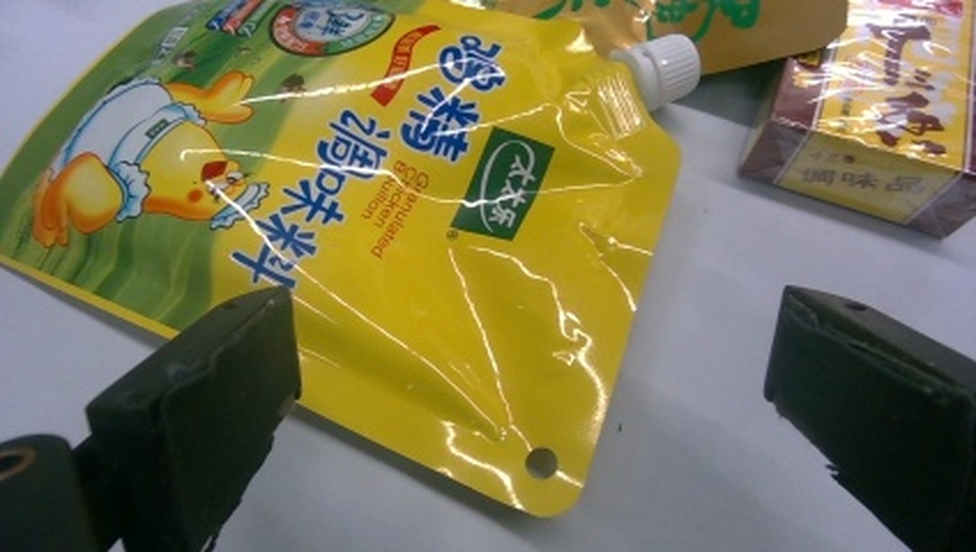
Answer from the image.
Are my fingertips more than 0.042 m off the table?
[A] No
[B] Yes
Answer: A
